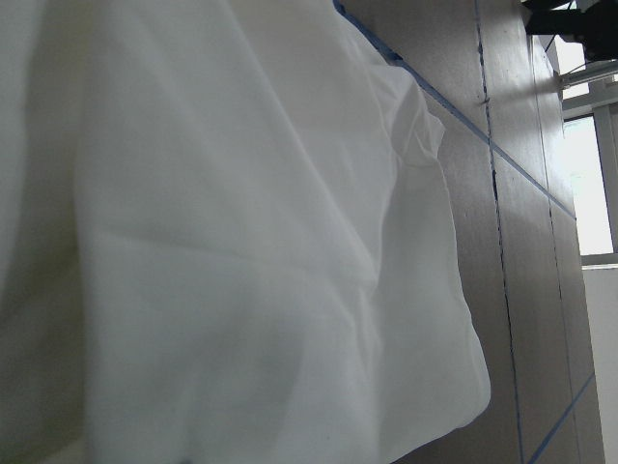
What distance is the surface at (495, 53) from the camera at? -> Roughly 66.6 cm.
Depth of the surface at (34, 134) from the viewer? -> About 13.1 cm.
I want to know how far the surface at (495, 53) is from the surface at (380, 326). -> About 55.8 cm.
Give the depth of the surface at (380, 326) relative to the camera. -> Approximately 27.7 cm.
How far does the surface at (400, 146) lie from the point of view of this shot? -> Maybe 32.7 cm.
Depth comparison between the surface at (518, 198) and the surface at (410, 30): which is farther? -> The surface at (518, 198) is the more distant one.
